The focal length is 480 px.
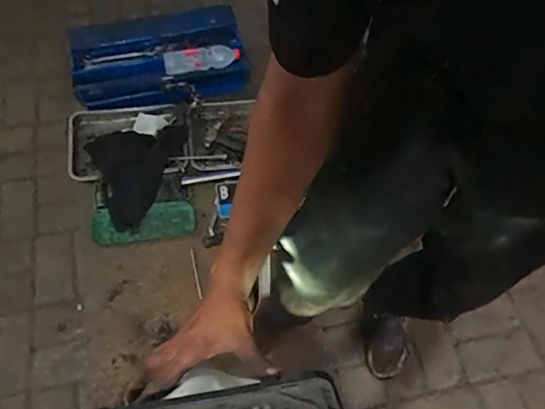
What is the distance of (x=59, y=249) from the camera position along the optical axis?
1.397 meters

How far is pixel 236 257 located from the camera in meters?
0.568

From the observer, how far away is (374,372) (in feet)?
3.985

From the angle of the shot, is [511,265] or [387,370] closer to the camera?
[511,265]

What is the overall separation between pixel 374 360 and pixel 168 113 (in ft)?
3.242

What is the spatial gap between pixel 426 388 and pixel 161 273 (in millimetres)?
763

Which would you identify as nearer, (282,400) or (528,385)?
(282,400)

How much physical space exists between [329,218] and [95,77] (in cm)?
109.3

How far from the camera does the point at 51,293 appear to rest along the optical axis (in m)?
1.259

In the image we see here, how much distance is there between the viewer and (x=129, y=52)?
1615 mm

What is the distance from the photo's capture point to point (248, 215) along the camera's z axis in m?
0.558

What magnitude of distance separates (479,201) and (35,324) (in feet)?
3.561

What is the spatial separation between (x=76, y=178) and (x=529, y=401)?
1.374 metres

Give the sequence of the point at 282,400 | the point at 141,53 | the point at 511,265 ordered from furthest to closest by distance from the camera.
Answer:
the point at 141,53
the point at 511,265
the point at 282,400

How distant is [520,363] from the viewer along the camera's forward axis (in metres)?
1.263

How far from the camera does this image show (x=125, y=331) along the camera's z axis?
1253 mm

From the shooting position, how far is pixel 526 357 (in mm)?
1275

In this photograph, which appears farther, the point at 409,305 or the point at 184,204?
the point at 184,204

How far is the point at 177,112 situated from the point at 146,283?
57.2 centimetres

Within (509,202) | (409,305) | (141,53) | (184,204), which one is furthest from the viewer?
(141,53)

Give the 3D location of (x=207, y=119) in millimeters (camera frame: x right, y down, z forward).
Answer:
(-207, -272, 1550)

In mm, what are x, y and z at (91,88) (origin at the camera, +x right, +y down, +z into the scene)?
(-541, -347, 1449)

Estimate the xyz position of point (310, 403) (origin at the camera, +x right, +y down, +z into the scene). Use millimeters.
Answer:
(35, 182, 445)
